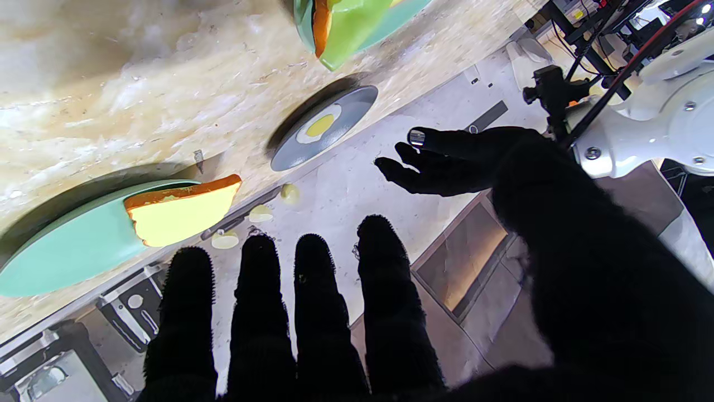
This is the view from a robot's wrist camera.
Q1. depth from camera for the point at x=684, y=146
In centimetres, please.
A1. 23 cm

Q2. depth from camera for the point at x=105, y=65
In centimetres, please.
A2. 15 cm

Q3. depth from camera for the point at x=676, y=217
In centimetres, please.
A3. 95 cm

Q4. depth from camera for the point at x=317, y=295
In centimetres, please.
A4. 12 cm

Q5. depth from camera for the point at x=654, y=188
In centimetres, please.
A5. 97 cm

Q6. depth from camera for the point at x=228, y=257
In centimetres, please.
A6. 55 cm

